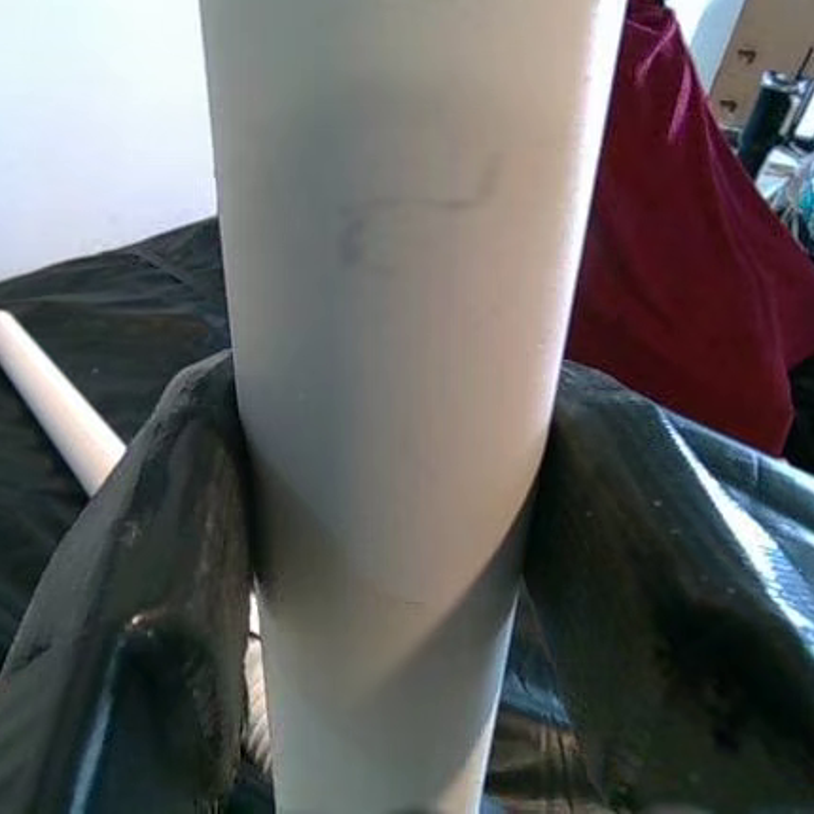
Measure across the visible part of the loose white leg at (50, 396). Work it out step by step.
Physical span ≈ 3.3 cm
Edges: (31, 410), (72, 382)
Span in the image = √((72 - 31)² + (410 - 382)²) = 50 px
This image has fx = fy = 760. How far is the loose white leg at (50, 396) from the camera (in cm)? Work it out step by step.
Depth = focal length × physical span / span in the image = 760 × 3.3 / 50 = 50.2 cm
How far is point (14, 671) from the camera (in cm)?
6.1
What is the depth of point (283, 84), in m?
0.06
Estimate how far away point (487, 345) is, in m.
0.07
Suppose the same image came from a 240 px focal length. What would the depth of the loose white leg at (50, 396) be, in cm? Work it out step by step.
Depth = focal length × physical span / span in the image = 240 × 3.3 / 50 = 15.8 cm
